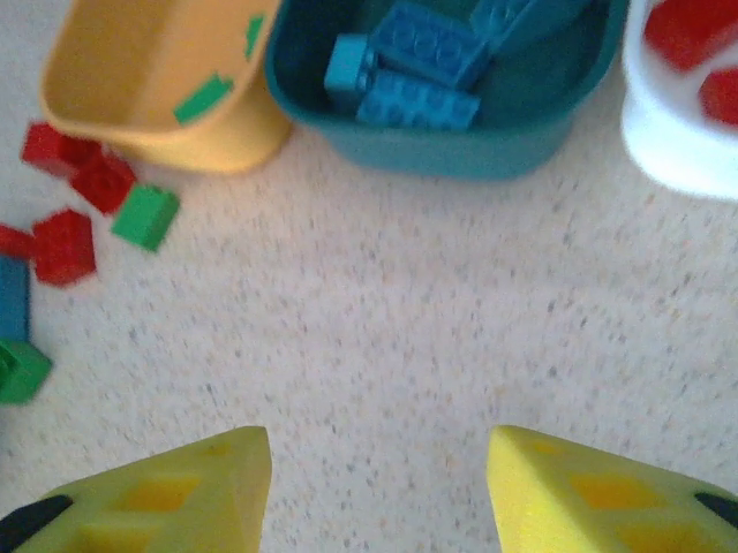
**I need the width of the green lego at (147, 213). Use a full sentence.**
The span of the green lego at (147, 213) from edge to edge is 34mm.

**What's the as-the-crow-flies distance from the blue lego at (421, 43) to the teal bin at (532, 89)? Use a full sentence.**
The direct distance between the blue lego at (421, 43) and the teal bin at (532, 89) works out to 68mm.

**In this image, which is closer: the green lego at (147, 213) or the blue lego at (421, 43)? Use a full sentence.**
Of the blue lego at (421, 43) and the green lego at (147, 213), the one nearer the lens is the blue lego.

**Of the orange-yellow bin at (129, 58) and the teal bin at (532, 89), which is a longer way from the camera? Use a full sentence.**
Of the orange-yellow bin at (129, 58) and the teal bin at (532, 89), the one with the larger depth is the orange-yellow bin.

